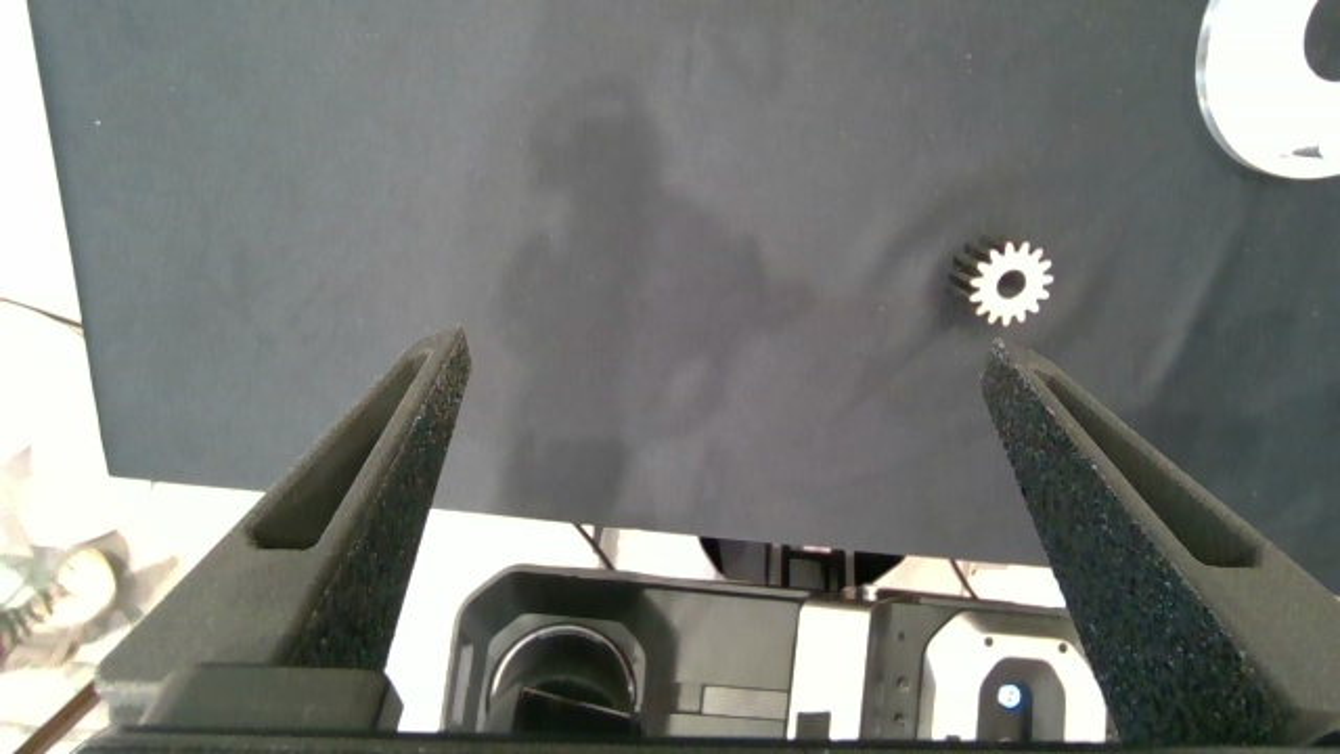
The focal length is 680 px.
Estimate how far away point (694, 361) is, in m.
0.367
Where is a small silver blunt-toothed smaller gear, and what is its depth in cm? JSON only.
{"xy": [1001, 279], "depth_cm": 34.4}
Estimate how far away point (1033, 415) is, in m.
0.108
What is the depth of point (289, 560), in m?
0.074
